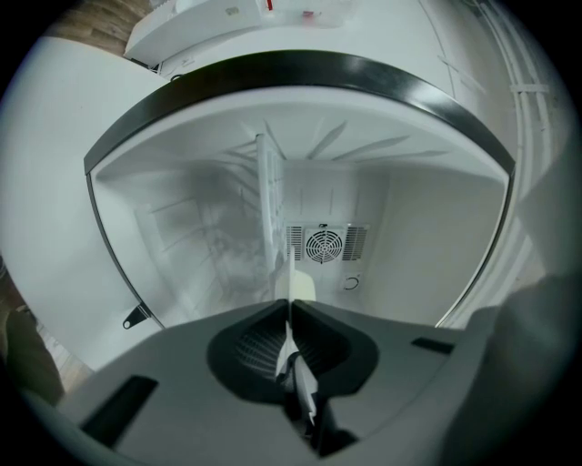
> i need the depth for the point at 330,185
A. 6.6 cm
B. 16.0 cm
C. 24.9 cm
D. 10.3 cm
C
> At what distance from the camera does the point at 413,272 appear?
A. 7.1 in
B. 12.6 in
A
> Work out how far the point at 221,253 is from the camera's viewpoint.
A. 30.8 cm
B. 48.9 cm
A
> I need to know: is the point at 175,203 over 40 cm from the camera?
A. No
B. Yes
A
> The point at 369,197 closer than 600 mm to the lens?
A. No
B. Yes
B
